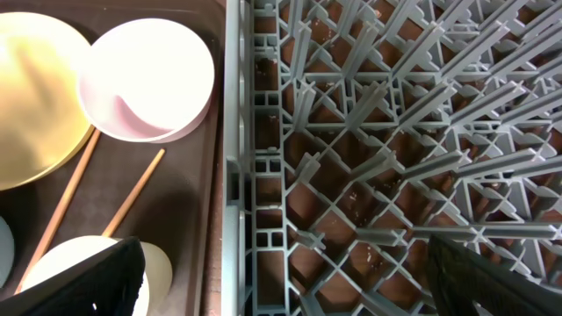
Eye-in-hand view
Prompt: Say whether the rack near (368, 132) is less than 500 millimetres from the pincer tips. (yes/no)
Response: yes

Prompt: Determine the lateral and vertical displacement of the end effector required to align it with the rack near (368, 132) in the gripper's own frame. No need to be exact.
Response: right: 90 millimetres, down: 26 millimetres

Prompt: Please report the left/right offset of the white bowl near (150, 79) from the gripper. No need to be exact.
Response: left: 133 millimetres

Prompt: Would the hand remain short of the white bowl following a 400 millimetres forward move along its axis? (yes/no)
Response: no

